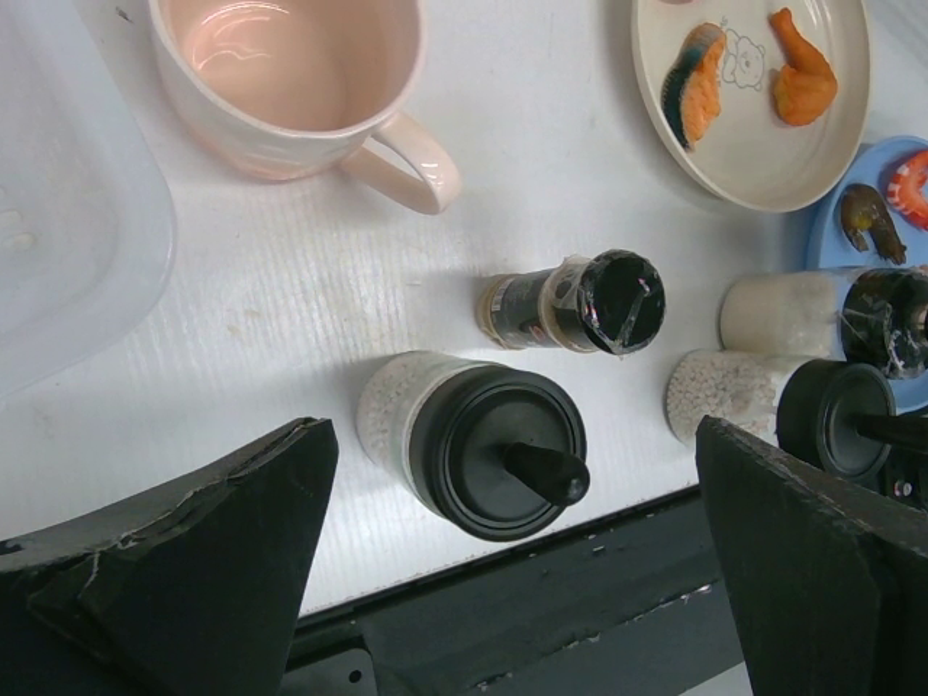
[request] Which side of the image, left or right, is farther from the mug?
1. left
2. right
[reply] 2.
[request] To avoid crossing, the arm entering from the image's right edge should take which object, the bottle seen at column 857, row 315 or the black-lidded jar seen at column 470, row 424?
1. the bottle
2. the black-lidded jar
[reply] 1.
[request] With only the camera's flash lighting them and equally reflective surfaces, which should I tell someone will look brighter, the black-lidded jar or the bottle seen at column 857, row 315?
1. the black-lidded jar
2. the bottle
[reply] 1.
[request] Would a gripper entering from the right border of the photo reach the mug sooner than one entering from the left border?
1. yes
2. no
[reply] 2.
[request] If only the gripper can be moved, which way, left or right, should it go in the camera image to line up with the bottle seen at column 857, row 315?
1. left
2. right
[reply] 2.
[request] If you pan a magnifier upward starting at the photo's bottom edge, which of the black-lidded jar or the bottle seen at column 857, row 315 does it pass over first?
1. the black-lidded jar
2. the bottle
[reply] 1.
